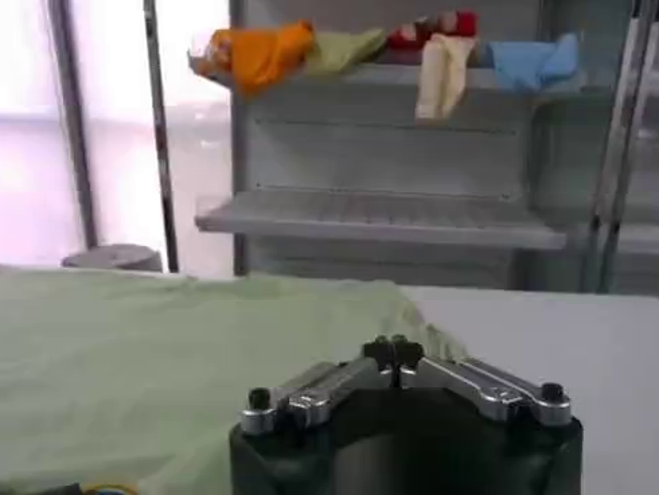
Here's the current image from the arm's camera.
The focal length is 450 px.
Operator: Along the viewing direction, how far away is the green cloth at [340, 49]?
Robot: Roughly 929 millimetres from the viewpoint.
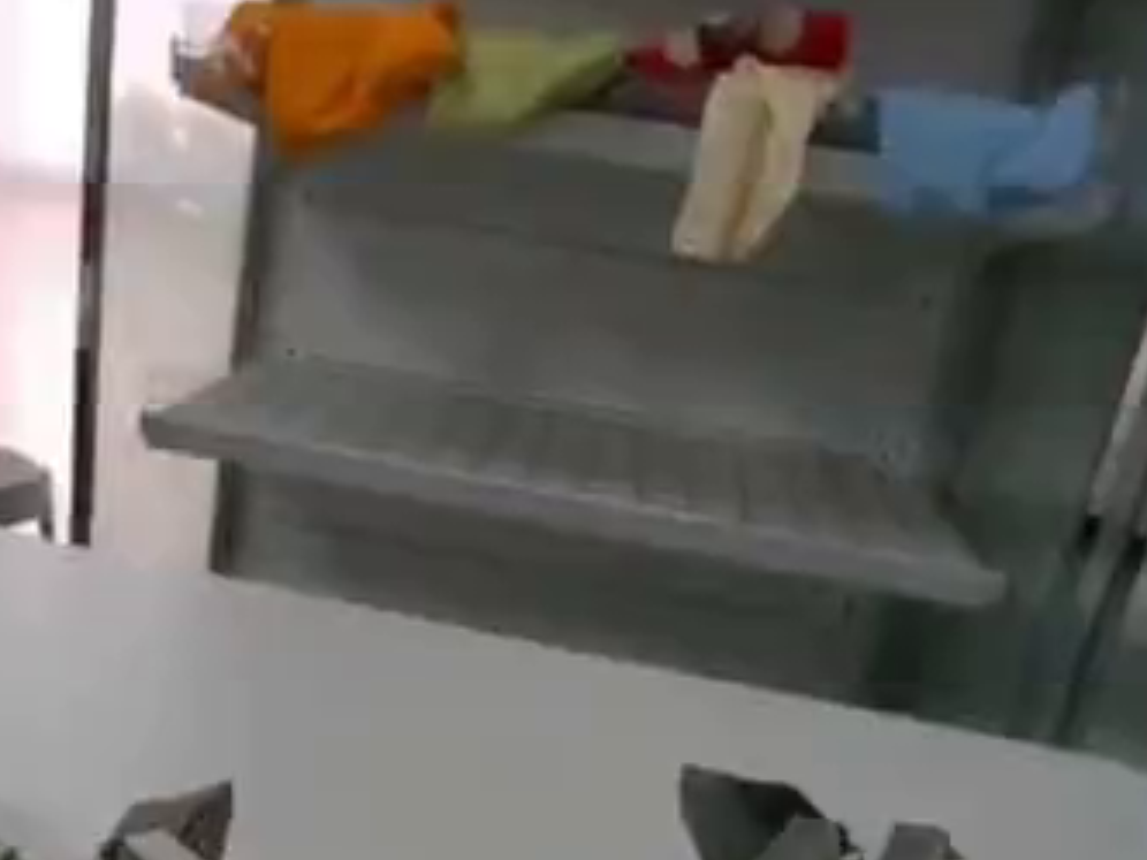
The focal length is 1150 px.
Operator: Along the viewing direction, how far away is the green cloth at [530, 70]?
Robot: Roughly 1021 millimetres from the viewpoint.
